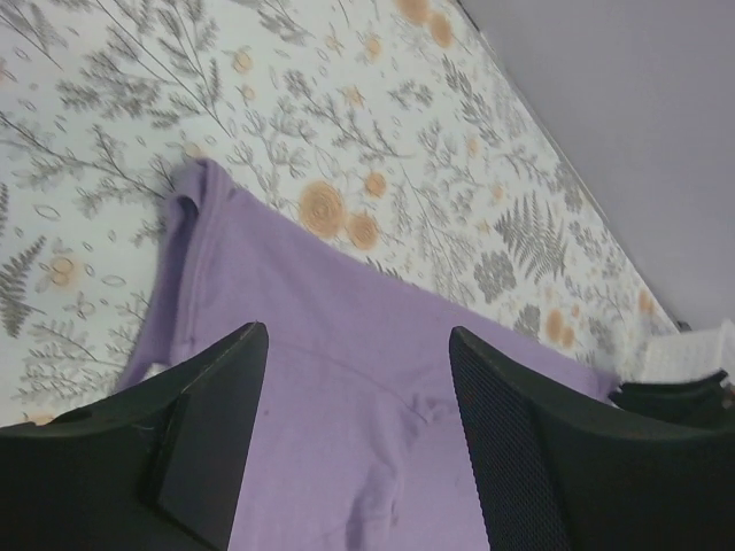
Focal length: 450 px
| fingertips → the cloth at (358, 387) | 21 cm |
